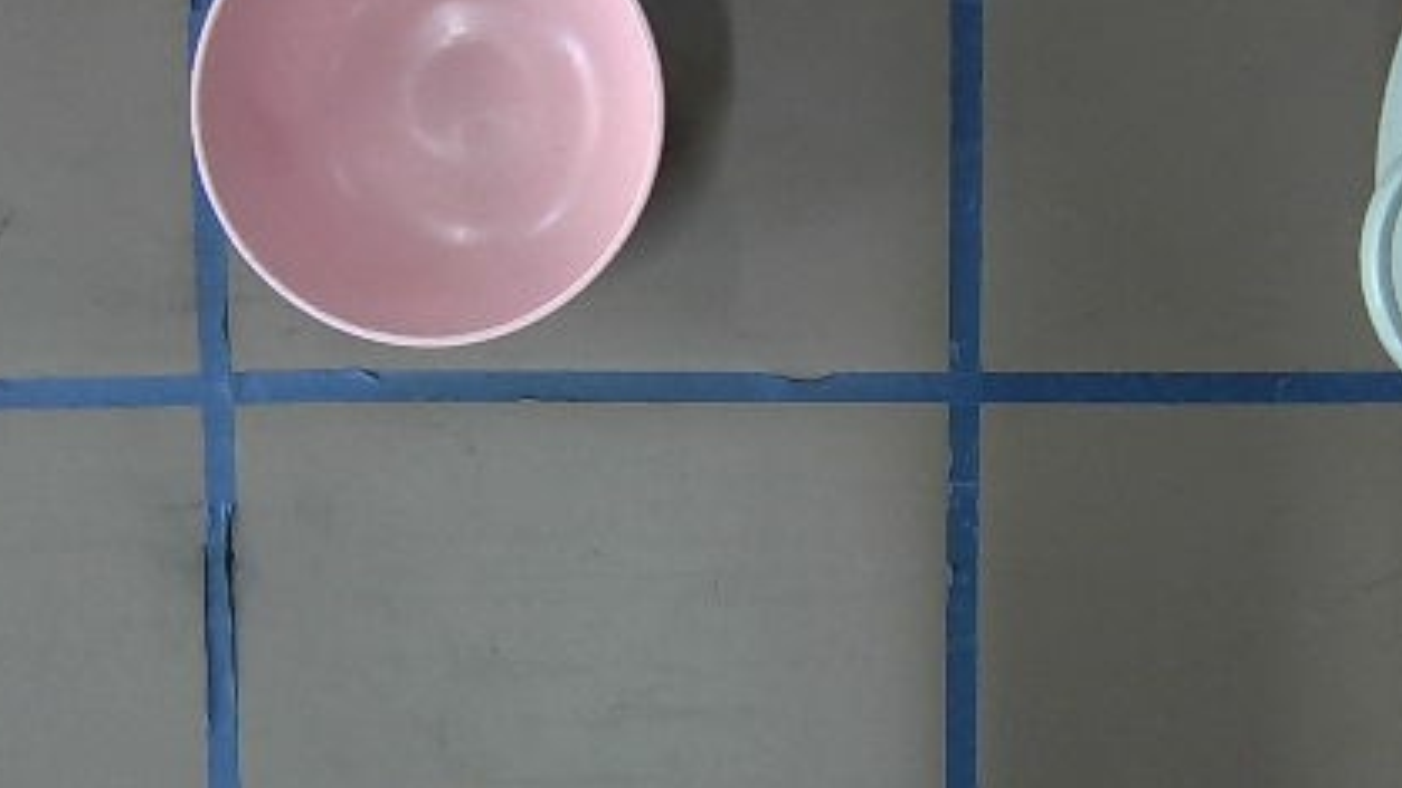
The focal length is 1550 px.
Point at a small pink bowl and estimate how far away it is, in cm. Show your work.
Position in the image: (424, 82)
Opposite edges: (192, 107), (662, 107)
Apparent size = 662 - 192 = 470 px
True size: about 13.4 cm
Distance = focal length * true size / apparent size = 1550 * 13.4 / 470 = 44.2 cm
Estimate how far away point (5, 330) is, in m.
0.503
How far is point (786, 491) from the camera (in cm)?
49.4
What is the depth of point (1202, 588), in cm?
49.0
